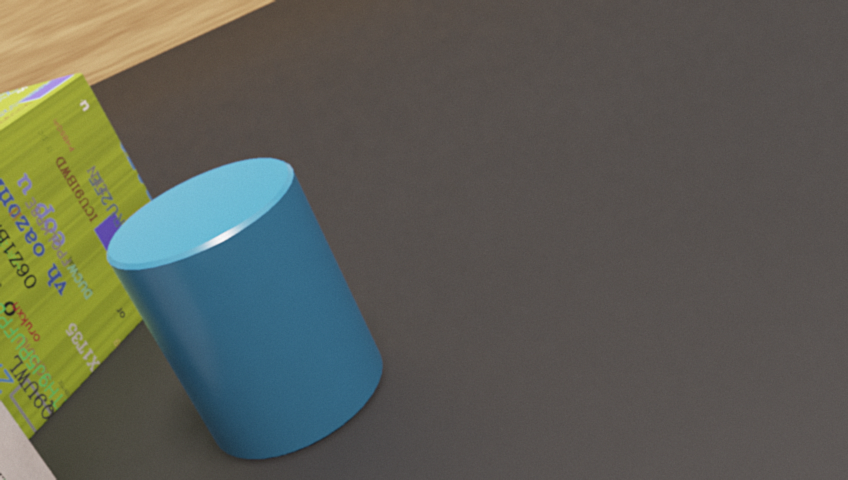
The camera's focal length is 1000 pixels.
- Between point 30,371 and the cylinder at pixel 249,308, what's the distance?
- 13.3 cm
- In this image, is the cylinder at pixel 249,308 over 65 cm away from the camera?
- no
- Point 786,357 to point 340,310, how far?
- 12.2 cm
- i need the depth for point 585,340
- 28.7 cm
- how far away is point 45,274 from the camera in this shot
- 36.9 cm
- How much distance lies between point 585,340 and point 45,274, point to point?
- 20.3 cm
